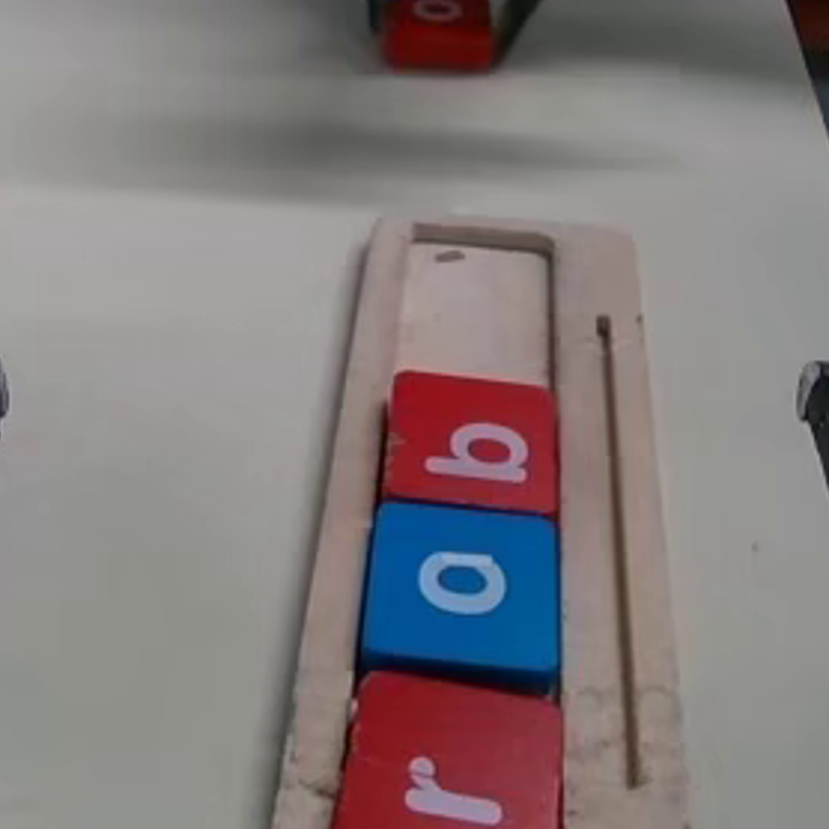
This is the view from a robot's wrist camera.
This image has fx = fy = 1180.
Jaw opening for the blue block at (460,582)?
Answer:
Something like 3.1 centimeters.
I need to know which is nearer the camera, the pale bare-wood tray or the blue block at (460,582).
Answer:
Looks like the blue block.
